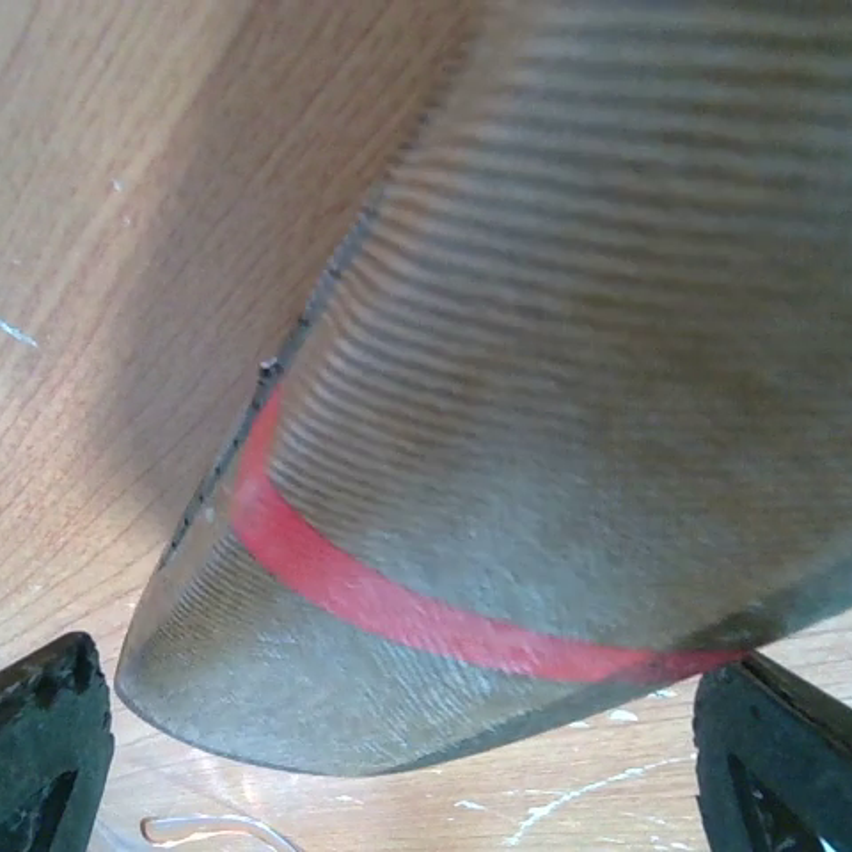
end effector lateral offset to the case near column 586, row 409 (m): right: 0.018
the case near column 586, row 409 depth value (m): 0.069
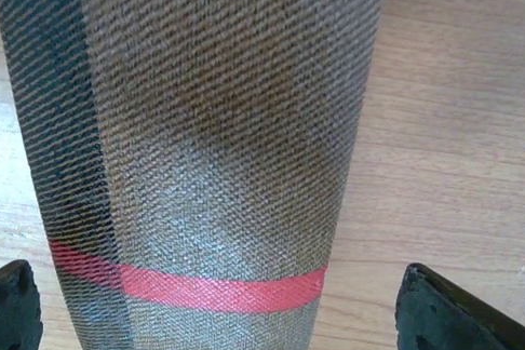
end effector lateral offset to the case near column 201, row 124 (m): left: 0.003
the case near column 201, row 124 depth value (m): 0.064
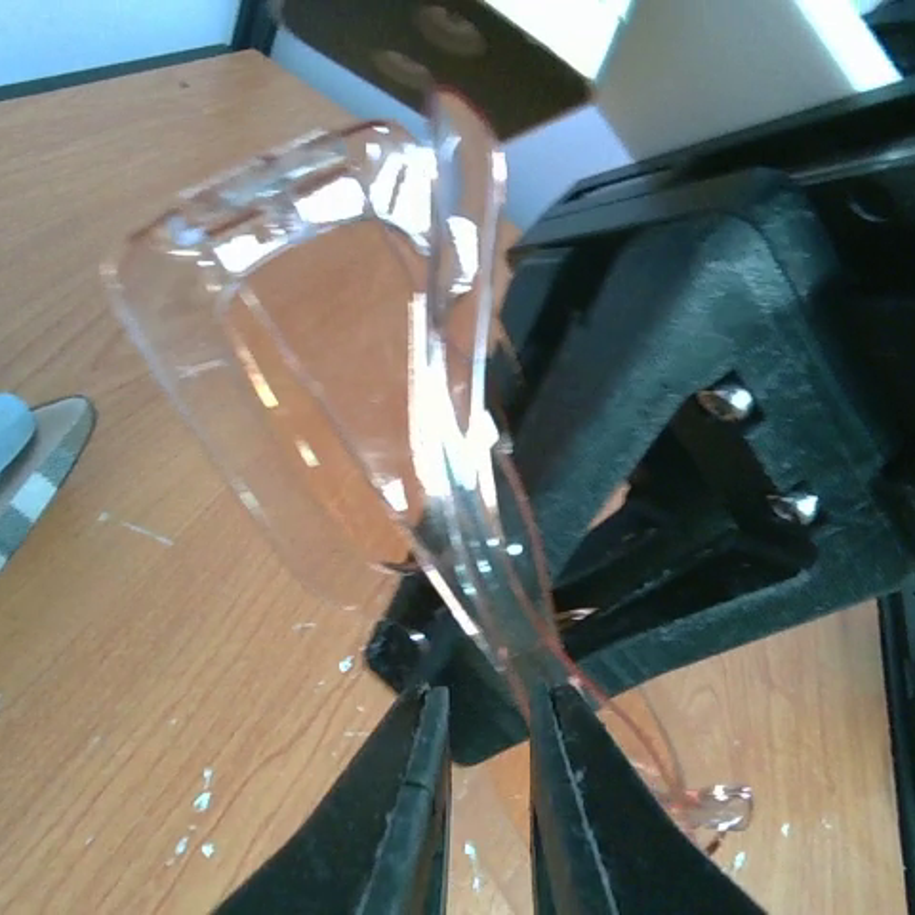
end effector lateral offset to the grey-brown striped case near column 18, row 506 (m): left: 0.164
the grey-brown striped case near column 18, row 506 depth value (m): 0.259
